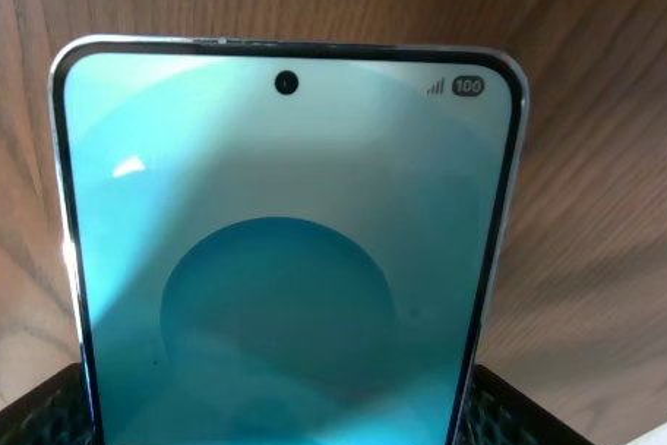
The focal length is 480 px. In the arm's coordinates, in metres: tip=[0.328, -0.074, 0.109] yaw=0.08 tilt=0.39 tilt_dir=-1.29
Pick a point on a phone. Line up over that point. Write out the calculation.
Phone: pixel (287, 169)
Spot straight below the gripper: (265, 394)
Offset right in the image: about 0.005 m
Offset up in the image: about 0.046 m
Image right, in the arm's axes = (cos(yaw), sin(yaw)) = (cos(0.08), sin(0.08)) = (0.997, 0.080)
Image up, in the arm's axes = (-sin(yaw), cos(yaw)) = (-0.080, 0.997)
Move = offset right * image right + offset up * image up = 0.005 * (0.997, 0.080) + 0.046 * (-0.080, 0.997) = (0.001, 0.046) m
Target = tip + move = (0.328, -0.074) + (0.001, 0.046) = (0.329, -0.028) m
Distance to move = sqrt(0.001^2 + 0.046^2) = 0.046 m
Lined up already (within 0.02 m)? 0.046 >= 0.02, so no
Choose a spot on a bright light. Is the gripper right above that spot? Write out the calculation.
Bright light: pixel (130, 166)
Spot straight below the gripper: (265, 394)
Offset right in the image: about -0.019 m
Offset up in the image: about 0.046 m
Image right, in the arm's axes = (cos(yaw), sin(yaw)) = (cos(0.08), sin(0.08)) = (0.997, 0.080)
Image up, in the arm's axes = (-sin(yaw), cos(yaw)) = (-0.080, 0.997)
Move = offset right * image right + offset up * image up = -0.019 * (0.997, 0.080) + 0.046 * (-0.080, 0.997) = (-0.023, 0.044) m
Target = tip + move = (0.328, -0.074) + (-0.023, 0.044) = (0.305, -0.030) m
Distance to move = sqrt((-0.023)^2 + 0.044^2) = 0.050 m
Lined up (within 0.02 m)? 0.050 >= 0.02, so no
